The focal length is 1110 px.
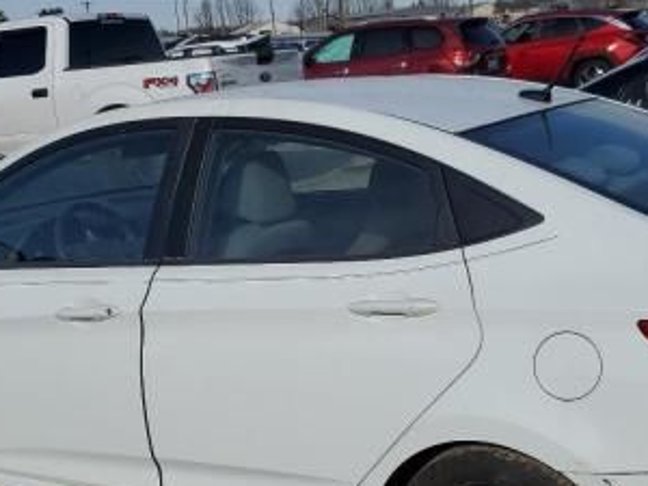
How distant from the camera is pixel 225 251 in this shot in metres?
3.30

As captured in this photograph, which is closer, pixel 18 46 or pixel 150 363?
pixel 150 363

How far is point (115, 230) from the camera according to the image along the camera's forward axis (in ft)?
11.8

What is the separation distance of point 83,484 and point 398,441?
1288 millimetres

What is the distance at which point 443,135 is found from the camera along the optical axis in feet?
10.0

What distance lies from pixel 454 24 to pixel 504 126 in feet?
50.3

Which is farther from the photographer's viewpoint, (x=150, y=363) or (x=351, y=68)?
(x=351, y=68)

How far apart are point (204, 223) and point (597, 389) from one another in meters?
1.33

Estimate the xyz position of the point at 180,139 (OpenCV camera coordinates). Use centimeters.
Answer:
(-44, -31, 348)

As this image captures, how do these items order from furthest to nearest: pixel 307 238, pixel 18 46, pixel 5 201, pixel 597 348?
pixel 18 46
pixel 5 201
pixel 307 238
pixel 597 348

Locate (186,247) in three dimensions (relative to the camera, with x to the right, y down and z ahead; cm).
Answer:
(-41, 2, 337)

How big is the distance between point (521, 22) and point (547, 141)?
21.9 metres

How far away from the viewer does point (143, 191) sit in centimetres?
354

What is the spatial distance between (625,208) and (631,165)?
46 centimetres

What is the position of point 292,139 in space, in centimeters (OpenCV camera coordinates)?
(-9, -30, 329)

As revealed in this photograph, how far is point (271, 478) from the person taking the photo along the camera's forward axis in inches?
126

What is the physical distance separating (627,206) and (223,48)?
2725 cm

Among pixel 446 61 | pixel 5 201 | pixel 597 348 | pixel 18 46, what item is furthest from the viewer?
pixel 446 61

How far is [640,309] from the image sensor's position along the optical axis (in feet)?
8.46

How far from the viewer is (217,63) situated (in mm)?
12339

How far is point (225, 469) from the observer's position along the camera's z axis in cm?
330

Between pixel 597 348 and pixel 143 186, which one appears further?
pixel 143 186

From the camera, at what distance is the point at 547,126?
10.9ft
